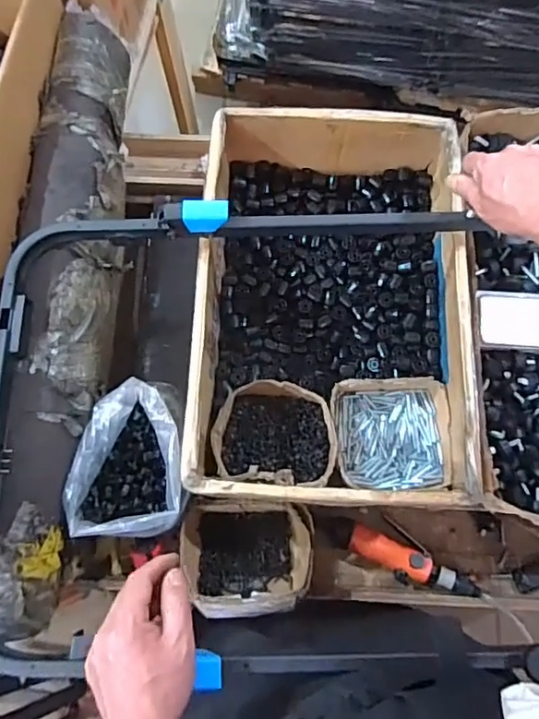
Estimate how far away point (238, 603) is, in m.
0.713
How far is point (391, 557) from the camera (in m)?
0.771
